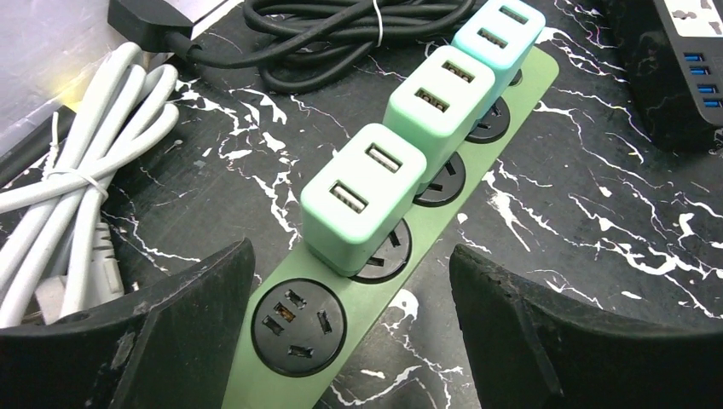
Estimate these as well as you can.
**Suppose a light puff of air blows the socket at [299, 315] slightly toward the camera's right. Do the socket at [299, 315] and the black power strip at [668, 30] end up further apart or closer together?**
Closer together

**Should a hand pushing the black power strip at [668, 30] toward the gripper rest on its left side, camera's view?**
No

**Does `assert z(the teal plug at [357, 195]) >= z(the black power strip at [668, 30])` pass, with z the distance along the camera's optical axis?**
No

